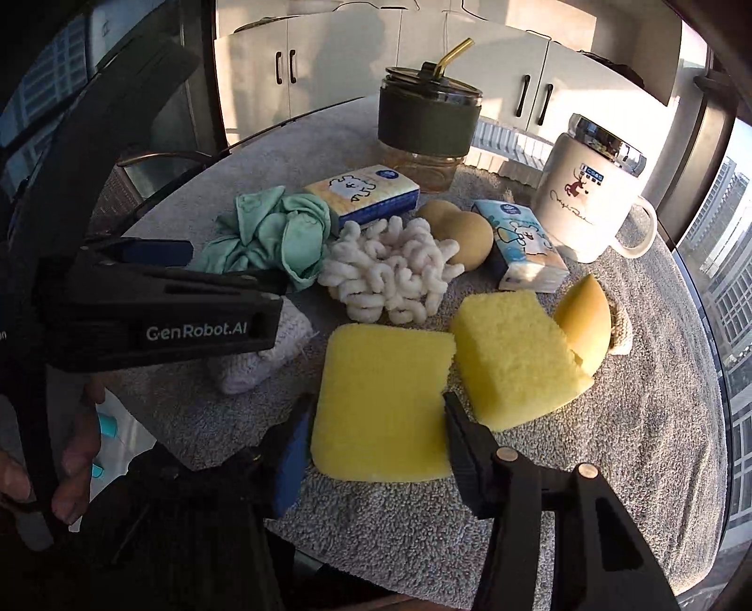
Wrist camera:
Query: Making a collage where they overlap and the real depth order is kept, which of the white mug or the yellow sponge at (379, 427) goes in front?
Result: the yellow sponge
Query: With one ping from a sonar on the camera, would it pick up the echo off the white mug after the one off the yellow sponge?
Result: yes
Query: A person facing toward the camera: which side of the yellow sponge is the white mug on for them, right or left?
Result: left
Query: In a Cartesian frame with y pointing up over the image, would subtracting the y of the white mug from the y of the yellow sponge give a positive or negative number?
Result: negative
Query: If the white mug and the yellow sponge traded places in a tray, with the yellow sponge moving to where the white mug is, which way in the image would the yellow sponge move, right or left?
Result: right
